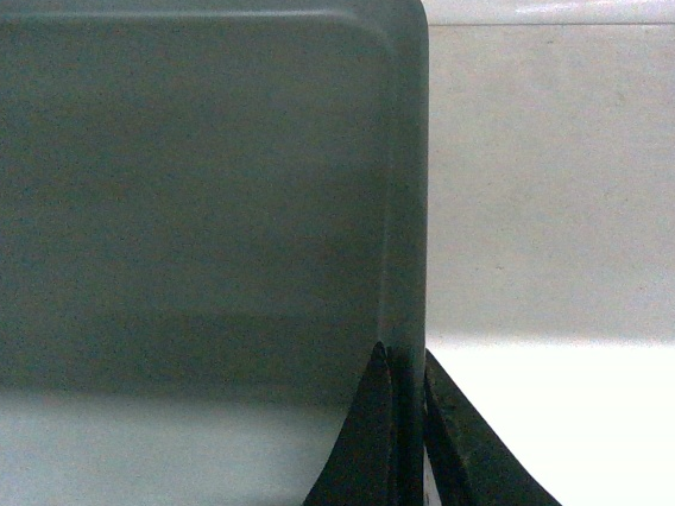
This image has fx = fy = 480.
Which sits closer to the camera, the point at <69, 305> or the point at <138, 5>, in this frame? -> point at <69, 305>
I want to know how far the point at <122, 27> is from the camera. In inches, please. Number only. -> 6.1
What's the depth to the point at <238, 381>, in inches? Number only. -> 4.1
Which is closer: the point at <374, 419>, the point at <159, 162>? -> point at <374, 419>
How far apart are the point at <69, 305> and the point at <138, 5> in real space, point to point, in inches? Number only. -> 3.9
